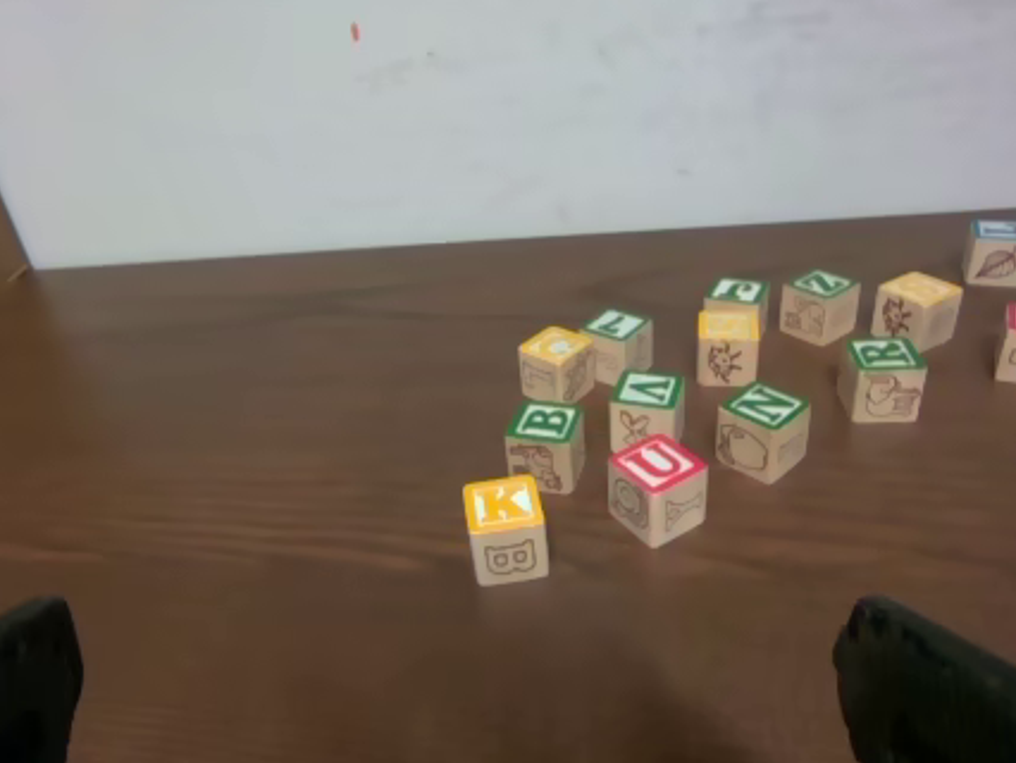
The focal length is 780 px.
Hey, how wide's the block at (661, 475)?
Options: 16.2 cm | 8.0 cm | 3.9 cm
3.9 cm
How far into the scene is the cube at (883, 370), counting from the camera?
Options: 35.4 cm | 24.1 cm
35.4 cm
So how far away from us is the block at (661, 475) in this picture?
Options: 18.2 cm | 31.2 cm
31.2 cm
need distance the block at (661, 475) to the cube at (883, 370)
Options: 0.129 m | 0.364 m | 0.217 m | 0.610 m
0.129 m
